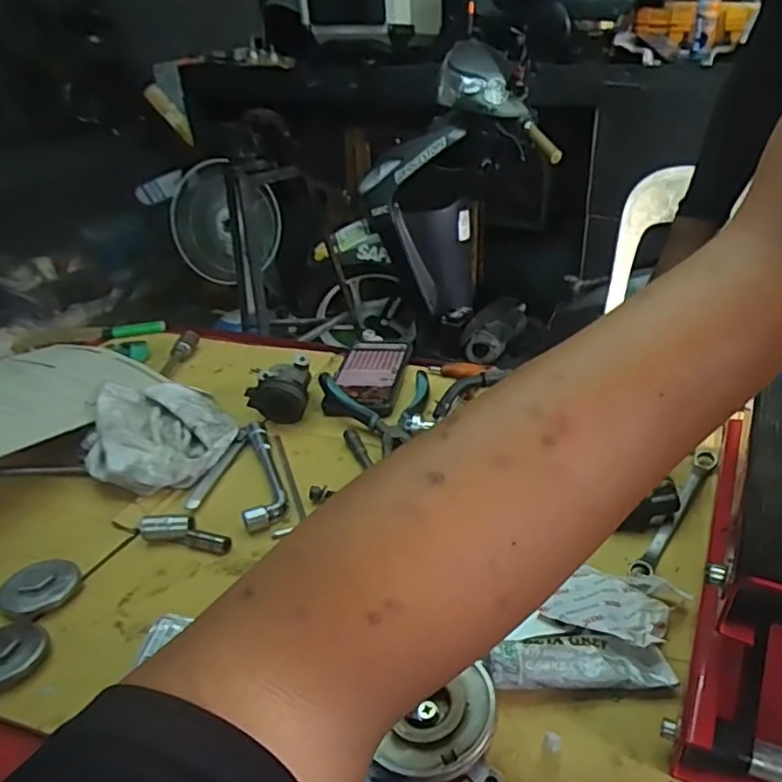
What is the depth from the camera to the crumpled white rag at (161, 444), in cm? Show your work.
Edge pixels: (86, 438), (236, 437)
True size across the line of sight ~ 15.0 cm
Apparent size = sqrt((236 - 86)**2 + (438 - 437)**2) = 150 px
Focal length ~ 620 px
Depth = focal length * true size / apparent size = 620 * 15.0 / 150 = 62.0 cm
